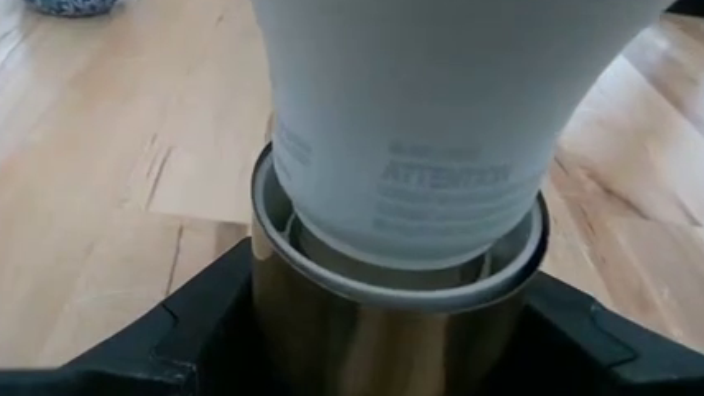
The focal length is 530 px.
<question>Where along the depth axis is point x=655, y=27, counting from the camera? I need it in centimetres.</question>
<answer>40.5 cm.</answer>
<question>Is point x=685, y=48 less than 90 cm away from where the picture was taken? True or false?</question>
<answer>true</answer>
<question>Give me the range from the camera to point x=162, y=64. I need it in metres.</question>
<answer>The camera is 0.240 m from point x=162, y=64.</answer>
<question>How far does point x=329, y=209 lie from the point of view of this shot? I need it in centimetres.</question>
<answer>That's 6.5 cm.</answer>
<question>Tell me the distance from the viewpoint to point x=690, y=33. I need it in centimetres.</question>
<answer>Roughly 40.2 cm from the viewpoint.</answer>
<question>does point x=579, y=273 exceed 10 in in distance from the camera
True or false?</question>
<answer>false</answer>
